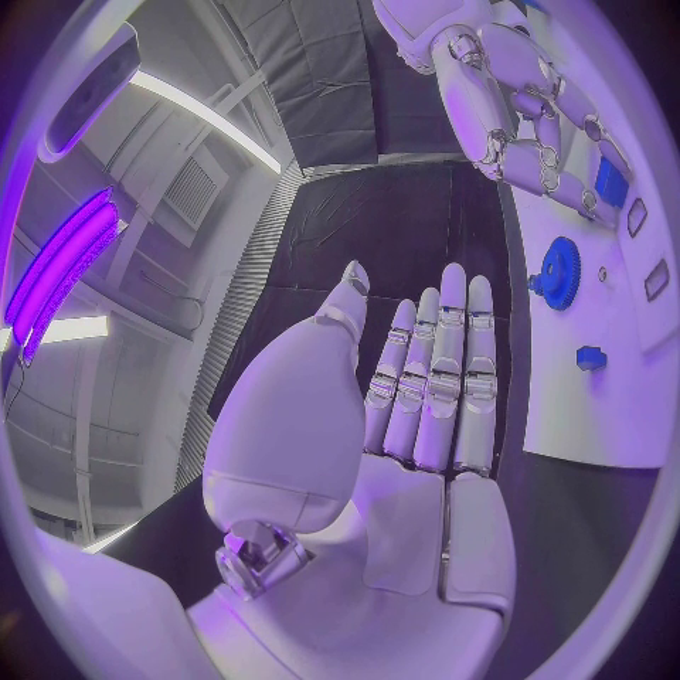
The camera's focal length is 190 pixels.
The surface at x=319, y=152 — depth in m? Answer in a sentence.
Answer: The camera is 1.13m from the surface at x=319, y=152.
Under 3.2m from the camera, the surface at x=237, y=240? Yes or no?
Answer: Yes.
Which is closer to the camera if you compare the surface at x=255, y=182 and the surface at x=398, y=208? Answer in a sentence.
Answer: The surface at x=398, y=208 is in front.
